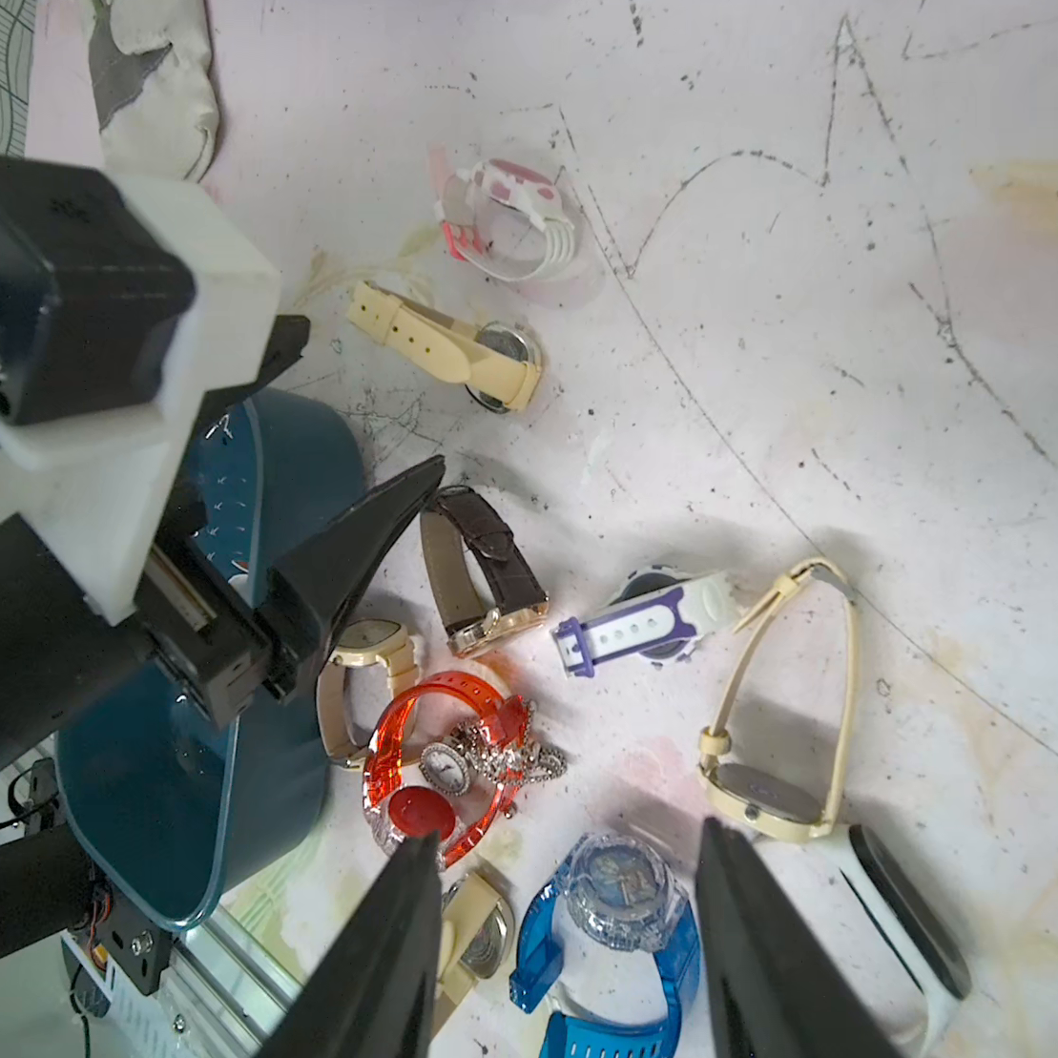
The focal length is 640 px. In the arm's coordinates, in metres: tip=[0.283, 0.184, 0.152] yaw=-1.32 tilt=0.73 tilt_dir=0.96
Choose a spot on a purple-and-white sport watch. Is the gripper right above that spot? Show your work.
Purple-and-white sport watch: at (670, 609)
Where the gripper would land: (777, 693)
Gap right in the image: about -0.025 m
Gap up in the image: about 0.027 m
Image right, in the arm's axes = (cos(yaw), sin(yaw)) = (cos(-1.32), sin(-1.32)) = (0.248, -0.969)
Image up, in the arm's axes = (-sin(yaw), cos(yaw)) = (0.969, 0.248)
Move = gap right * image right + gap up * image up = -0.025 * (0.248, -0.969) + 0.027 * (0.969, 0.248) = (0.020, 0.031) m
Goal = tip + move = (0.283, 0.184) + (0.020, 0.031) = (0.303, 0.215) m
Length of the move = sqrt(0.020^2 + 0.031^2) = 0.037 m
Lined up (within 0.02 m)? 0.037 >= 0.02, so no
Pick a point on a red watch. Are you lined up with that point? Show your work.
Red watch: at (409, 812)
Where the gripper would land: (777, 693)
Gap right in the image: about -0.146 m
Gap up in the image: about -0.059 m
Image right, in the arm's axes = (cos(yaw), sin(yaw)) = (cos(-1.32), sin(-1.32)) = (0.248, -0.969)
Image up, in the arm's axes = (-sin(yaw), cos(yaw)) = (0.969, 0.248)
Move = gap right * image right + gap up * image up = -0.146 * (0.248, -0.969) + (-0.059) * (0.969, 0.248) = (-0.093, 0.127) m
Goal = tip + move = (0.283, 0.184) + (-0.093, 0.127) = (0.190, 0.311) m
Length of the move = sqrt((-0.093)^2 + 0.127^2) = 0.157 m
Lined up (within 0.02 m)? 0.157 >= 0.02, so no
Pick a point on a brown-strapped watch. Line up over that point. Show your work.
Brown-strapped watch: at (460, 522)
Where the gripper would land: (777, 693)
Gap right in the image: about -0.110 m
Gap up in the image: about 0.054 m
Image right, in the arm's axes = (cos(yaw), sin(yaw)) = (cos(-1.32), sin(-1.32)) = (0.248, -0.969)
Image up, in the arm's axes = (-sin(yaw), cos(yaw)) = (0.969, 0.248)
Move = gap right * image right + gap up * image up = -0.110 * (0.248, -0.969) + 0.054 * (0.969, 0.248) = (0.025, 0.120) m
Goal = tip + move = (0.283, 0.184) + (0.025, 0.120) = (0.308, 0.304) m
Length of the move = sqrt(0.025^2 + 0.120^2) = 0.123 m
Lined up already (within 0.02 m)? 0.123 >= 0.02, so no
